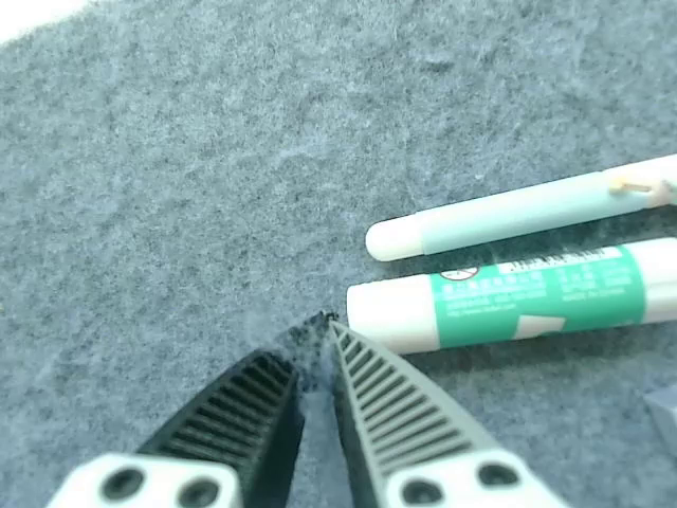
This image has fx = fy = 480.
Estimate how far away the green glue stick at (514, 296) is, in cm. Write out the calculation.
Physical size ≈ 1.9 cm
Edge pixels: (509, 262), (521, 338)
Size in the image = √((521 - 509)² + (338 - 262)²) = 77 px
Distance = focal length · physical size / size in the image = 480 · 1.9 / 77 = 11.8 cm
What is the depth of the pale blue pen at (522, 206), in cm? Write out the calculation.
Physical size ≈ 1.2 cm
Edge pixels: (519, 189), (528, 233)
Size in the image = √((528 - 519)² + (233 - 189)²) = 45 px
Distance = focal length · physical size / size in the image = 480 · 1.2 / 45 = 12.8 cm
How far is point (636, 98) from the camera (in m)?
0.130
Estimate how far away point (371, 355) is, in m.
0.114
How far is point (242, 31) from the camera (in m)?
0.156
